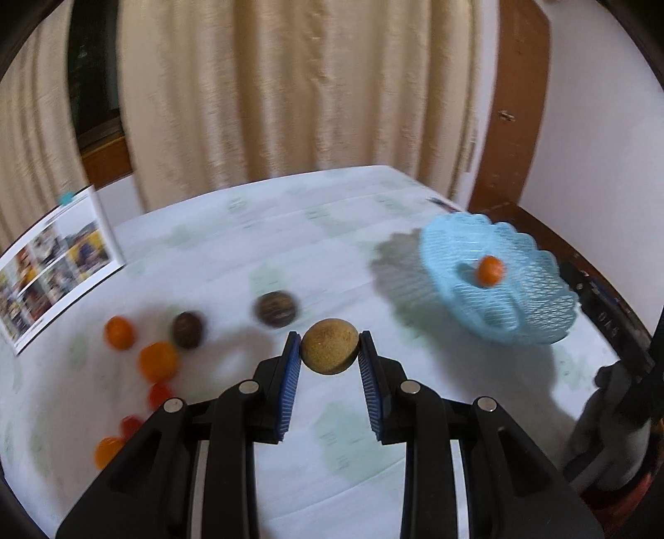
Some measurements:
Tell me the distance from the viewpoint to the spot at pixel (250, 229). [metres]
Around 0.369 m

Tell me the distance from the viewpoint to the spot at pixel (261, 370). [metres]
Around 0.088 m

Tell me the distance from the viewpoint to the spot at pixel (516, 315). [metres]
Around 0.248 m

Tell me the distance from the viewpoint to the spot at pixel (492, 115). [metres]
Around 1.044 m

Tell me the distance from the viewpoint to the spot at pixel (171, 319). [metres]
Around 0.245 m

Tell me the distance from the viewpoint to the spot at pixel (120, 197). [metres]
Around 0.536 m

